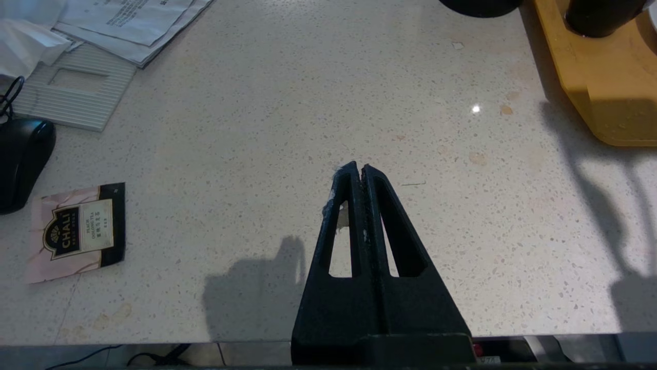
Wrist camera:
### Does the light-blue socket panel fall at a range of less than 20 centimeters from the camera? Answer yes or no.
light-blue socket panel not visible

### What's the range from the camera to point column 59, row 271?
33 centimeters

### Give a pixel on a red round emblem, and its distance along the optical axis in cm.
can't see any red round emblem

### Give the pixel coordinates of the tea sachet.
column 77, row 230

